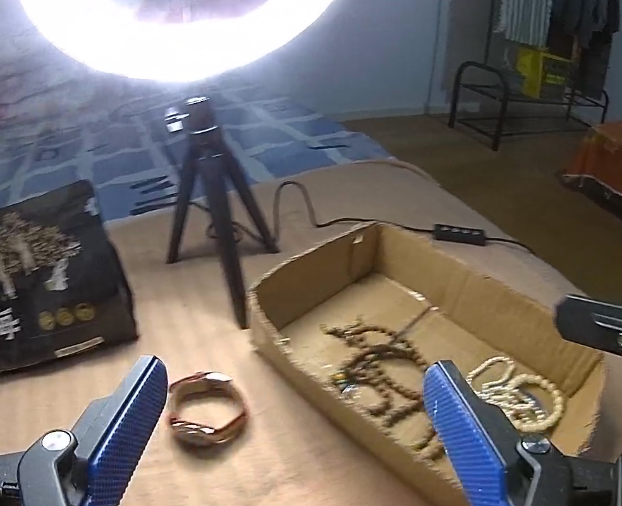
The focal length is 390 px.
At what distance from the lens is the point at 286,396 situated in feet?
0.945

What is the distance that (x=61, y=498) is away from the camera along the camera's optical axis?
2.00 inches

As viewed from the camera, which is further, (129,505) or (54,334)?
(54,334)

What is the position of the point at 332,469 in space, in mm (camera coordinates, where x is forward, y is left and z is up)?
(239, -16, -149)

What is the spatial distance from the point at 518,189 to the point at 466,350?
1.295 m

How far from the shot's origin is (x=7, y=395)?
0.251 meters

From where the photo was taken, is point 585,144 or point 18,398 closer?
point 18,398

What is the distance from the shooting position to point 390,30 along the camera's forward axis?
169.2 centimetres

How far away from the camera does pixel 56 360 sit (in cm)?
29.2

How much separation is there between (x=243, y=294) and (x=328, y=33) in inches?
62.83

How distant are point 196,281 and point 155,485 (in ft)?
0.725

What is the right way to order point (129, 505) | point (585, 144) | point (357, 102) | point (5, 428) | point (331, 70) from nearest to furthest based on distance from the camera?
point (129, 505) → point (5, 428) → point (585, 144) → point (331, 70) → point (357, 102)

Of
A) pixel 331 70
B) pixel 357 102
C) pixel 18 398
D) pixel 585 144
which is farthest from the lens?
pixel 357 102

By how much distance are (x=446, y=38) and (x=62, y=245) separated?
2.203 m

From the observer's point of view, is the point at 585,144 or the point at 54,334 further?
the point at 585,144

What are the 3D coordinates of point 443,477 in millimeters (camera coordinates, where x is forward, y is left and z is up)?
(176, -73, -120)

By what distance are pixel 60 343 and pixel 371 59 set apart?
1870mm

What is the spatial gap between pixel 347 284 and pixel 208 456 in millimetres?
212

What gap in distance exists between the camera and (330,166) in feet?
2.040

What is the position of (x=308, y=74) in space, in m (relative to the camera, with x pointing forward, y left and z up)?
(1.642, 0.006, 0.811)

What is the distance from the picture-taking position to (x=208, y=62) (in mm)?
261

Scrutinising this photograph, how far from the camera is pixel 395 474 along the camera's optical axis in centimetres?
23.3

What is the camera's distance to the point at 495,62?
6.599 ft
